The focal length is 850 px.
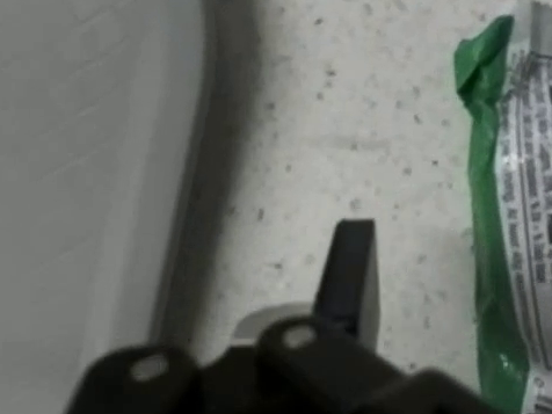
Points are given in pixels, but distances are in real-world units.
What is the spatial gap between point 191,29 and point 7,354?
99 mm

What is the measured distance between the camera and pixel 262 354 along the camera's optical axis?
11.4 cm

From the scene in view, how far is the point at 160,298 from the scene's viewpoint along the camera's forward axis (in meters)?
0.197

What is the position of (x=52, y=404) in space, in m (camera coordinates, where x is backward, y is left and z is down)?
(-0.227, 0.053, 0.048)

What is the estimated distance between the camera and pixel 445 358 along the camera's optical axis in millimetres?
201

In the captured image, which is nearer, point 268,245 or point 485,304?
point 485,304

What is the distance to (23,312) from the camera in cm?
22.3

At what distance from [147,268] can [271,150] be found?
0.037 m

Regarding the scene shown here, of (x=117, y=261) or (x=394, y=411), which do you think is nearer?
(x=394, y=411)

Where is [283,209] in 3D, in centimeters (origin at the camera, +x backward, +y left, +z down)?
(-20.2, -0.2, 0.0)

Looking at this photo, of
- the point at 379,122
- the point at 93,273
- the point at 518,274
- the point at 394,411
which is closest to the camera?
the point at 394,411

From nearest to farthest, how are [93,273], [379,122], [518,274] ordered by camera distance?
[518,274] → [379,122] → [93,273]

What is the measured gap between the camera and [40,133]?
0.210 metres

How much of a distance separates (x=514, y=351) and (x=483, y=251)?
0.023 metres

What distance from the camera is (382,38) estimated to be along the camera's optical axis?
0.185 m

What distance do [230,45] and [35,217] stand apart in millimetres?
63

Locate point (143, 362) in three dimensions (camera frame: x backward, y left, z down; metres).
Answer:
(-0.114, 0.016, 0.019)

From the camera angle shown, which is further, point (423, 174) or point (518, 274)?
point (423, 174)

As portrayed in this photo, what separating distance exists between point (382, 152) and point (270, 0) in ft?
0.138

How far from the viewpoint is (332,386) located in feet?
0.337

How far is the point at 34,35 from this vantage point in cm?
20.4

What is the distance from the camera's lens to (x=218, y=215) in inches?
8.13
